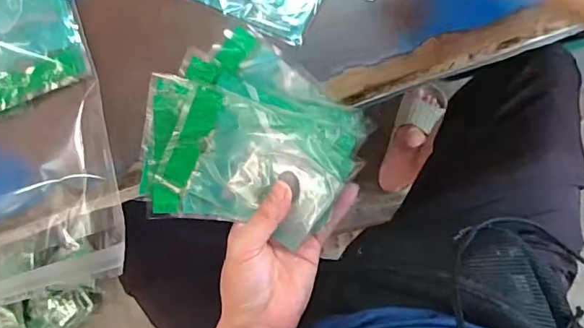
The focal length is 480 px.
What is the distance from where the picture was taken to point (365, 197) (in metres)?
1.095

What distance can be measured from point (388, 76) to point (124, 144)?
22.9 cm

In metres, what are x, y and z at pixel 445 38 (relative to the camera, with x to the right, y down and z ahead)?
(0.119, -0.098, 0.380)

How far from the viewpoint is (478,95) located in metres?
0.655

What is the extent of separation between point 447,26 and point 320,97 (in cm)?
11.1

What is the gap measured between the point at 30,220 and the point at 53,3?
0.204 m

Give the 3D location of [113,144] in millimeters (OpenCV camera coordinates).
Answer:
(-153, -17, 396)

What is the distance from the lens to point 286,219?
1.277 feet

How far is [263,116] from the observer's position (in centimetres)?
35.0

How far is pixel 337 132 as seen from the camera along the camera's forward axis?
0.362 meters

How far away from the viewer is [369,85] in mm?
388

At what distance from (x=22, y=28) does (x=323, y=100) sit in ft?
0.870

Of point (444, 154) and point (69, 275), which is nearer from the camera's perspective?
point (444, 154)

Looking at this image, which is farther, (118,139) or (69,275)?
(69,275)

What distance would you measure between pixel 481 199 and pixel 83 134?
466mm

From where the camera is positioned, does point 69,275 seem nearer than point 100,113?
No

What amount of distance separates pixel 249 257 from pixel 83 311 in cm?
93.8

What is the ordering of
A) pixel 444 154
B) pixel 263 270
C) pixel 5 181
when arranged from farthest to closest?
pixel 444 154 → pixel 5 181 → pixel 263 270

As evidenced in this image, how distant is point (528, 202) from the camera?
57.9 centimetres

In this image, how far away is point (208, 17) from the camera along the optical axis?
39.5 cm

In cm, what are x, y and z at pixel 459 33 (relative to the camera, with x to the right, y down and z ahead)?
(12.9, -10.1, 37.7)

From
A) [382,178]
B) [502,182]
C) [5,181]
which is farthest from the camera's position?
[382,178]

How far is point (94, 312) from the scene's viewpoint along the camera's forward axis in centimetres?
113.8
